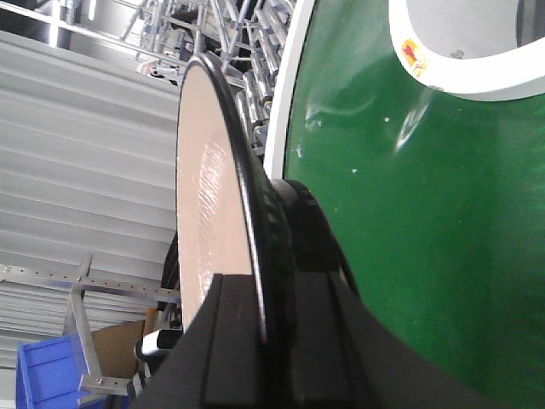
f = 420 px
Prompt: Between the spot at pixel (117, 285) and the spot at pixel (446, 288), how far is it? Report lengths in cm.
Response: About 145.9 centimetres apart.

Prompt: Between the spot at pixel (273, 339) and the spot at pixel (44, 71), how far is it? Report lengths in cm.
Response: About 243.2 centimetres apart.

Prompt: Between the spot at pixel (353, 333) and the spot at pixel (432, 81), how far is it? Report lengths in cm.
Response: About 50.3 centimetres apart.

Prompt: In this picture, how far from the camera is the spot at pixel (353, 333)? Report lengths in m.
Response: That's 0.086 metres.

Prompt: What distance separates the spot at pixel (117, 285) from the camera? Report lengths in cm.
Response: Its depth is about 166.1 centimetres.

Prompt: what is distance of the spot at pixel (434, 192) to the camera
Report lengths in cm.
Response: Looks like 52.9 centimetres.

